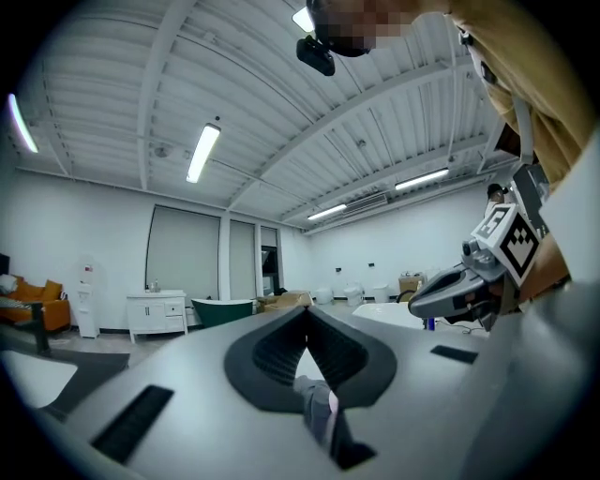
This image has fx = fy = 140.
Going by depth from the camera, is point 179,179 the nearer one relative to point 330,237?
(A) No
(B) Yes
(B) Yes

What's the camera's distance to point 222,317?
(A) 7.2 ft
(B) 2.5 ft
(C) 1.5 ft
(D) 4.3 ft
(A) 7.2 ft

Which is more close to camera, point 234,169 or point 352,254?
(A) point 234,169
(B) point 352,254
(A) point 234,169

is point 271,291 nearer to camera compared to point 264,164
(A) No
(B) Yes
(A) No

Say how far point 179,179 is from point 271,291.
(A) 8.4 ft
(B) 12.5 ft
(B) 12.5 ft

